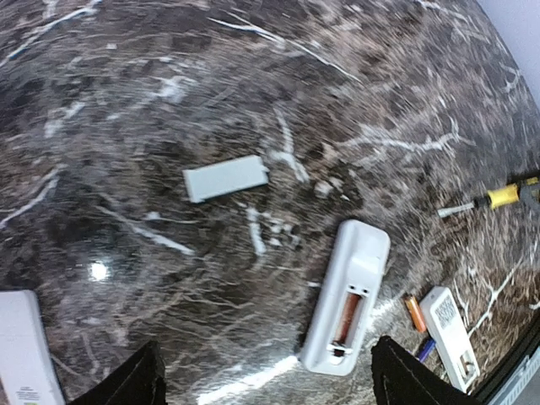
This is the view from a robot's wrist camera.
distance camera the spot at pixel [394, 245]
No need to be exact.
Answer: 10 inches
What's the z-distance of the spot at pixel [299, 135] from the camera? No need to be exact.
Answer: 10 inches
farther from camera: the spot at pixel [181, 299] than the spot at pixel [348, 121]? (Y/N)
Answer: N
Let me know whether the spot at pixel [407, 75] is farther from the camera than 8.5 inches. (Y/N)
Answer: Y
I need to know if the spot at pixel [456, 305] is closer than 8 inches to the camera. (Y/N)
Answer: N
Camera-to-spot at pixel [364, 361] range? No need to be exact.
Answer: 9 inches
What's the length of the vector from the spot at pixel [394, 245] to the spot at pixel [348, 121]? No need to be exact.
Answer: 5 inches
